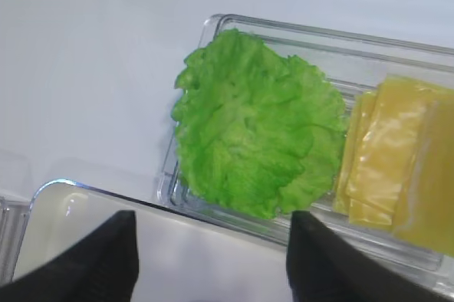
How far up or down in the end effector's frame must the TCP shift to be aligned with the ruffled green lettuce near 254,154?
down by 0.8 inches
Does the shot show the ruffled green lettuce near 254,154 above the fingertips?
yes
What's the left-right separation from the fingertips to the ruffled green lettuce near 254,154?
right by 1.1 inches
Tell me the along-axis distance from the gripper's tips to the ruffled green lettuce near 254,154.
5.2 inches
